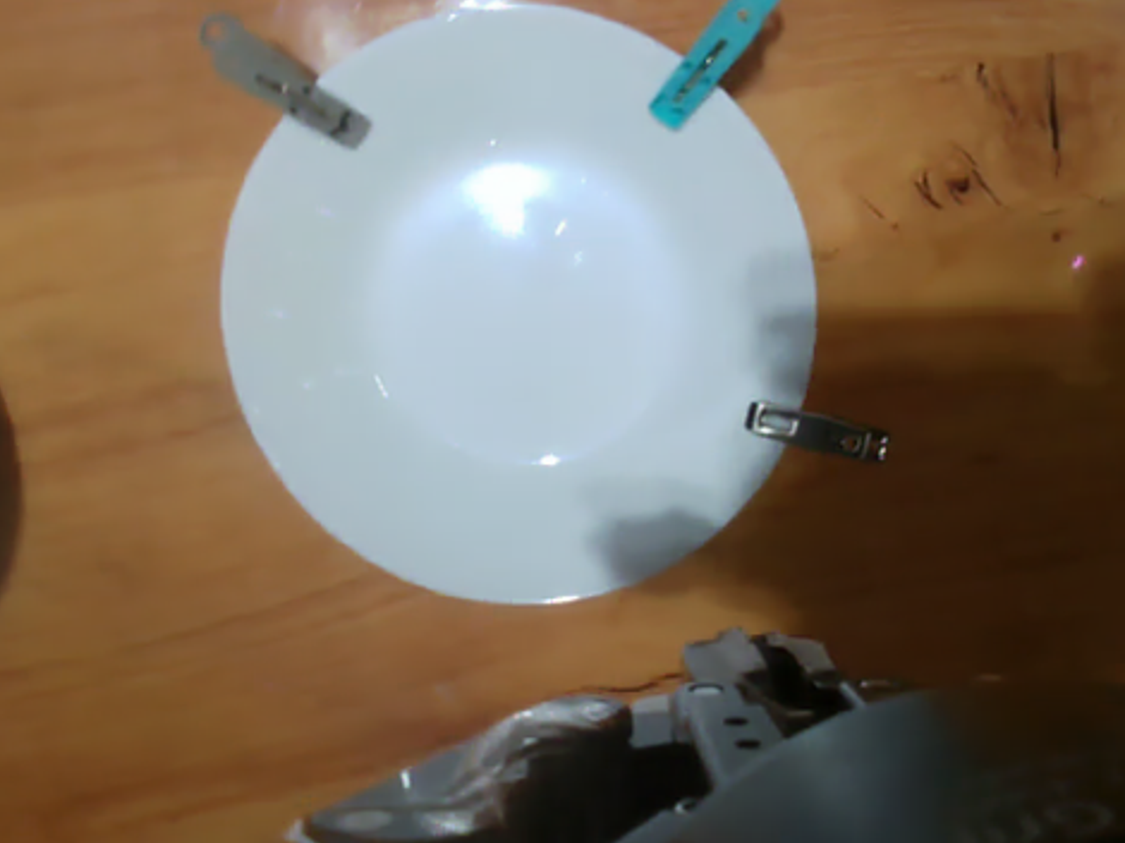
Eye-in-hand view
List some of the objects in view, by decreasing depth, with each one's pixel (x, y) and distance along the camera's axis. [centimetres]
1. white plate: [515, 341], 40.3 cm
2. silver metal clip: [767, 420], 37.8 cm
3. silver metal clip: [250, 63], 33.2 cm

